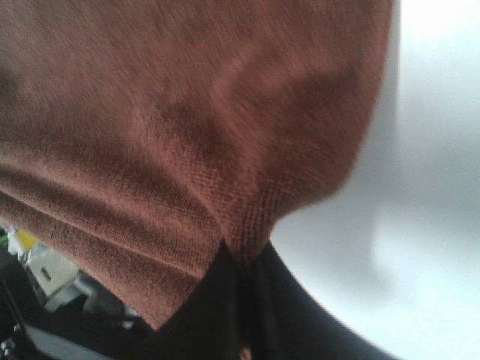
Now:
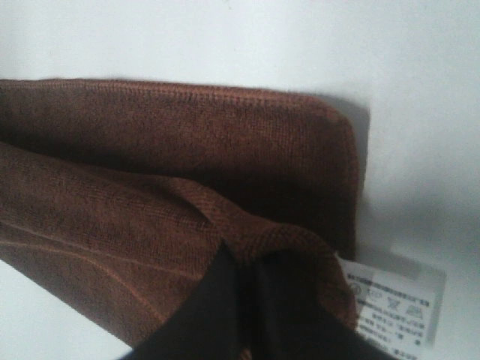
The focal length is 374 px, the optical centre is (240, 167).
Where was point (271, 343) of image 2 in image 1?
on the gripper
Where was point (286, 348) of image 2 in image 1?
on the gripper
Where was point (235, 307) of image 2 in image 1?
on the gripper
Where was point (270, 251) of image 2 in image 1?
on the gripper
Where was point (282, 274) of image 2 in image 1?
on the gripper
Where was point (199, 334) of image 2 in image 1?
on the gripper
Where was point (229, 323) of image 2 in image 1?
on the gripper
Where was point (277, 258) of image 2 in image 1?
on the gripper
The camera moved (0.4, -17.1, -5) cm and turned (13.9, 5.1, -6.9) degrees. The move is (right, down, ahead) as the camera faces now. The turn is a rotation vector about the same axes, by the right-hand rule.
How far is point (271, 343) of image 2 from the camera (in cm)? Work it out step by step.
Match in image 1: it moves with the camera, so can't triangulate
Depth ≈ 6.5 cm
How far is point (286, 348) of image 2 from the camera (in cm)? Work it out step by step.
Match in image 1: it moves with the camera, so can't triangulate
Depth ≈ 6.2 cm
